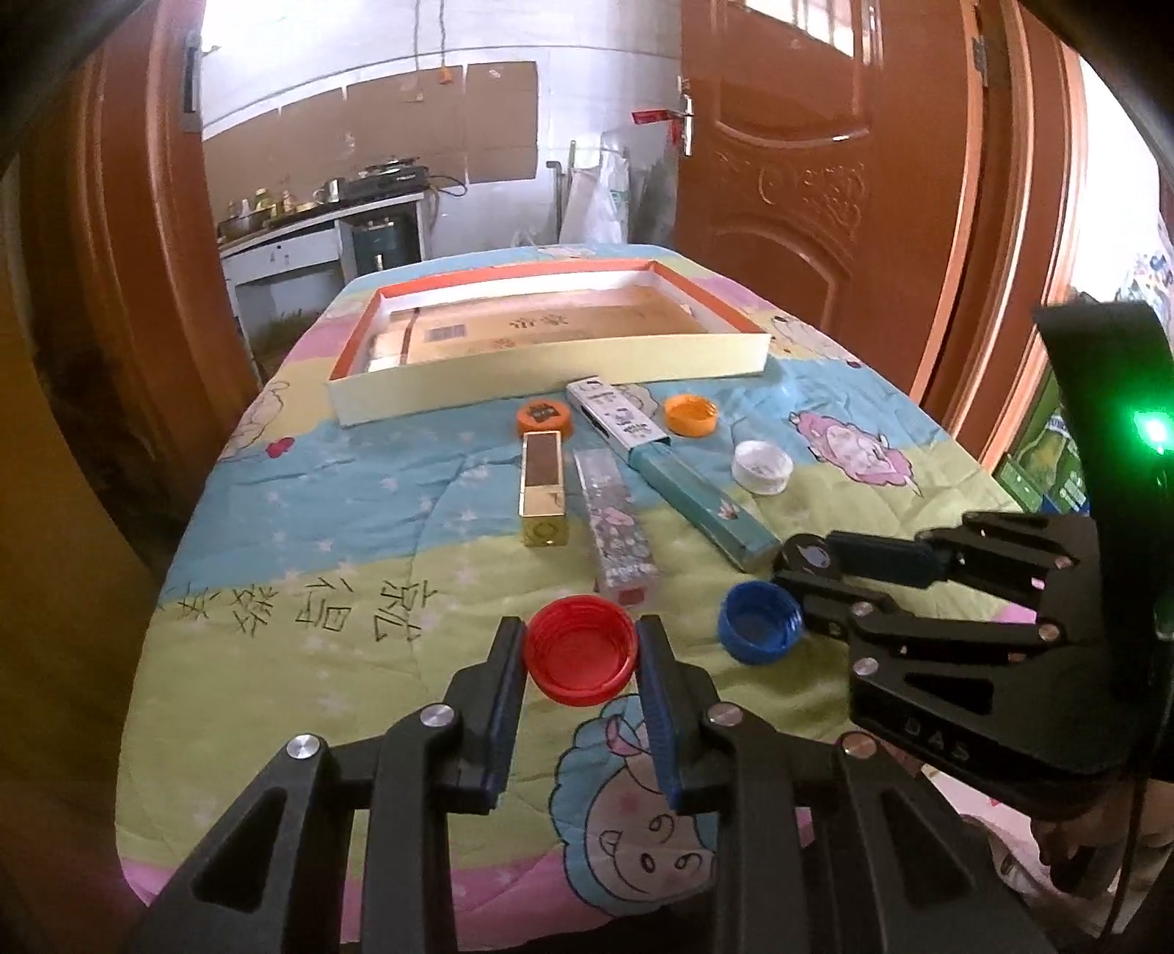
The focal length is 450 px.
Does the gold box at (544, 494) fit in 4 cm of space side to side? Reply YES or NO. YES.
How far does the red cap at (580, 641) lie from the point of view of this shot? 11.9 cm.
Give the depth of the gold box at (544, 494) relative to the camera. 18.6 cm.
